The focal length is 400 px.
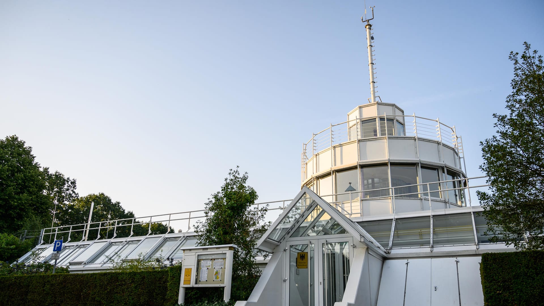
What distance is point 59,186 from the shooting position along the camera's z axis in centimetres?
5869

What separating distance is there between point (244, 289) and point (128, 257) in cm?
1042

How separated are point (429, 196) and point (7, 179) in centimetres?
3155

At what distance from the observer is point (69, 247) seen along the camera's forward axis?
990 inches

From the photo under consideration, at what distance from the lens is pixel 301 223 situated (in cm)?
1227

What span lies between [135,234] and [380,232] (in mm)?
50380

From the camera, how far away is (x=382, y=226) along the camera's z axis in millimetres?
14477

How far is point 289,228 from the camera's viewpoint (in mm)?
12289

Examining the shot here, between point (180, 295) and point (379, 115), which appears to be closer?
point (180, 295)

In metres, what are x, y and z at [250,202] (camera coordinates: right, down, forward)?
(-0.70, 1.65, 13.19)

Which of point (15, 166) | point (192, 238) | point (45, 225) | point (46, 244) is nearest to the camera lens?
point (192, 238)

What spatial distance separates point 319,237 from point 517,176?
5.47 m

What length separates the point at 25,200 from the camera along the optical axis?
105 feet

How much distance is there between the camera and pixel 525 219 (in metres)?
8.58

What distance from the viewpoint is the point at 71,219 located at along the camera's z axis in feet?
188

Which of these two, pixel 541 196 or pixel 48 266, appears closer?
pixel 541 196

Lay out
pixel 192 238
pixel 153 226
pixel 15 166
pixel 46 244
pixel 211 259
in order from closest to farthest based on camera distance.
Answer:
pixel 211 259 → pixel 192 238 → pixel 46 244 → pixel 15 166 → pixel 153 226

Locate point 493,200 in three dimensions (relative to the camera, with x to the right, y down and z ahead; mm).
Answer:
(5036, 1068, 9062)

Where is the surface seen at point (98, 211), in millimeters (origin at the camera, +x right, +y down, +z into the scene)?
(-25419, 8494, 58344)

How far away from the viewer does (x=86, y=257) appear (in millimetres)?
21781

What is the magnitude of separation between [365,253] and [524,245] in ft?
12.3

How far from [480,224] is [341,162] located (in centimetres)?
843
